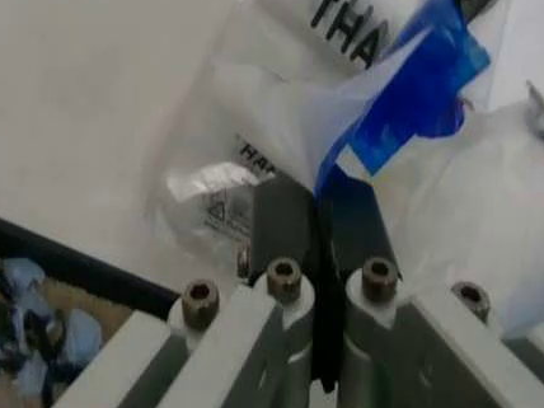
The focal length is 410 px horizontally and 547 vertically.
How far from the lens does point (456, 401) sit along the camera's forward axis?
67 millimetres

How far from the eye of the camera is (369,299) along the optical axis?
8.6 centimetres

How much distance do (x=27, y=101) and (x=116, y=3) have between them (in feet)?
0.44

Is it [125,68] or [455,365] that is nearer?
[455,365]

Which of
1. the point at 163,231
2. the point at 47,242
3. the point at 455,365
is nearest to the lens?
the point at 455,365

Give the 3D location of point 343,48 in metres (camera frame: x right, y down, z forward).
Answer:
(0.065, -0.105, 0.365)

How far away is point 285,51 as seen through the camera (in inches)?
14.51

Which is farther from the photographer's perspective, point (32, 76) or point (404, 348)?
point (32, 76)

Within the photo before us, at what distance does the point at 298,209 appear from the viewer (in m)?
0.11

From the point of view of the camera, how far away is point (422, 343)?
73 millimetres

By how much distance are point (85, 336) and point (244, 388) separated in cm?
54.9

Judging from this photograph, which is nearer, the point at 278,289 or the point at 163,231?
the point at 278,289

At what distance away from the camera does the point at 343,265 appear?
0.304 ft

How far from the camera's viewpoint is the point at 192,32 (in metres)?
0.40

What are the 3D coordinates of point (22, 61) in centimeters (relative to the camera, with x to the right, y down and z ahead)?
(-24.8, -10.6, 40.1)

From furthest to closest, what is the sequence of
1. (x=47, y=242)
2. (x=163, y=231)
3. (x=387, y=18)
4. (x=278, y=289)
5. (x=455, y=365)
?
(x=47, y=242) > (x=163, y=231) > (x=387, y=18) > (x=278, y=289) > (x=455, y=365)

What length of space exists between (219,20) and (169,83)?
0.249 ft

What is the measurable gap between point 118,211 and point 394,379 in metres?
0.49

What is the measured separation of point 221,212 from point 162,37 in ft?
0.48

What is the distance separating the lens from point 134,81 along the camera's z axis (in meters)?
0.43

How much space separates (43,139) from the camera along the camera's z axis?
453mm

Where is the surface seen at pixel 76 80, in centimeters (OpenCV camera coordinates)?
(-20.1, -9.6, 41.8)

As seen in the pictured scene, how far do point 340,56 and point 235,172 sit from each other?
0.444 feet
